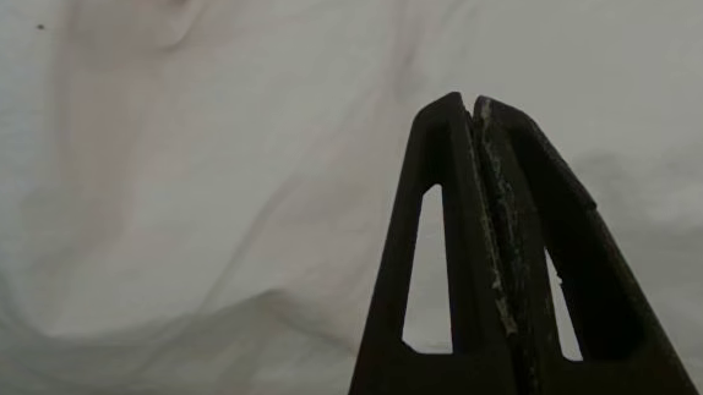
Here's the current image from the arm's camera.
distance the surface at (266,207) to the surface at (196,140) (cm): 4
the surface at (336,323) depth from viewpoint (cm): 33
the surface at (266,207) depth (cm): 33
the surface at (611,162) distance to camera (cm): 30
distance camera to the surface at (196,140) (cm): 34
